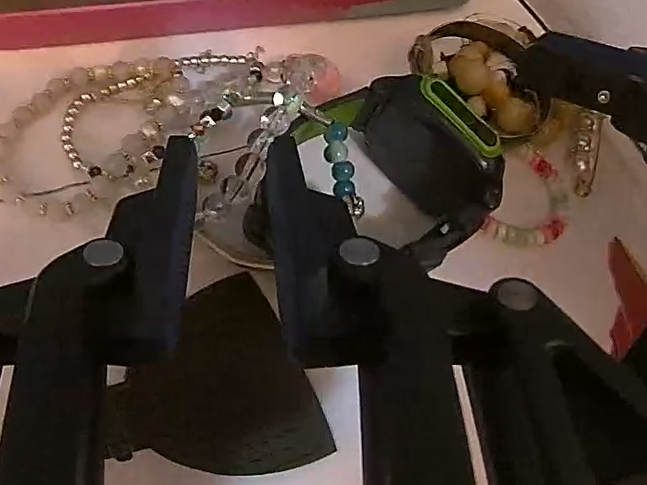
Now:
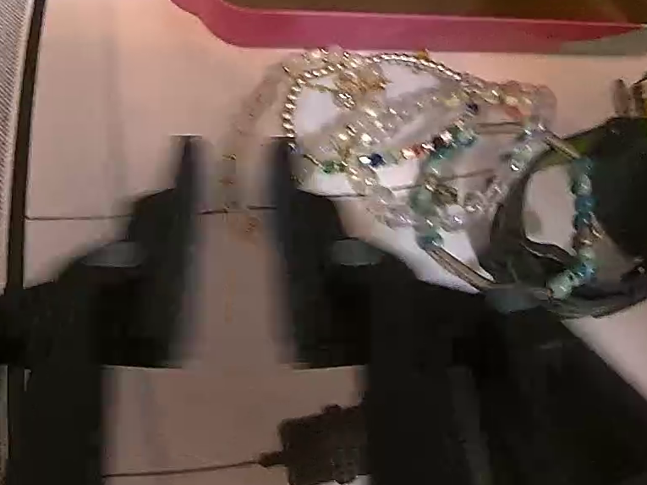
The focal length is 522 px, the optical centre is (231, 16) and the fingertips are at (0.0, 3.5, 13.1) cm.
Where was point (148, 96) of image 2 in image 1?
out of view
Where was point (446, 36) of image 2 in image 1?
[221, 16]
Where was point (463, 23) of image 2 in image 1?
[240, 0]
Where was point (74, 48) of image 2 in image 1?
out of view
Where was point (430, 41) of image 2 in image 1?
[204, 22]
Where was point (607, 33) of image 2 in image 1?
out of view
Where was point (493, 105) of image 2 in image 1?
[266, 81]
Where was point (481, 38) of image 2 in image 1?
[261, 13]
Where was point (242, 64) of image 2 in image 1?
[4, 67]
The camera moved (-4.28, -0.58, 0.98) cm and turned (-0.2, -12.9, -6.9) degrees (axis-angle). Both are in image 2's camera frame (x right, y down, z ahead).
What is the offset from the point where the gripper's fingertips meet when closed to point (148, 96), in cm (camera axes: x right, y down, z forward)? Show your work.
Same point in image 1: out of view, so can't triangulate
Estimated depth: about 15.5 cm
Right of the camera = (x - centre x) * depth / focal length = (148 - 231) * 15.5 / 522 = -2.5 cm
Down from the camera = (y - centre y) * depth / focal length = (96 - 16) * 15.5 / 522 = 2.4 cm
Offset = (right, down, depth) - fingertips = (-2.5, 2.4, 15.5) - (0.0, 3.5, 13.1) = (-2.5, -1.1, 2.4) cm
Between the fingers? no
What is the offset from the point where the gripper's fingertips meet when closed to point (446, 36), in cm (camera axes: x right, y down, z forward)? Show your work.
Same point in image 1: (221, 16)
Lens distortion: too large to triangulate
Estimated depth: about 17.3 cm
Right of the camera: about 7.6 cm
Down from the camera: about 0.7 cm
Offset = (right, down, depth) - fingertips = (7.6, 0.7, 17.3) - (0.0, 3.5, 13.1) = (7.6, -2.8, 4.2) cm
Between the fingers? no
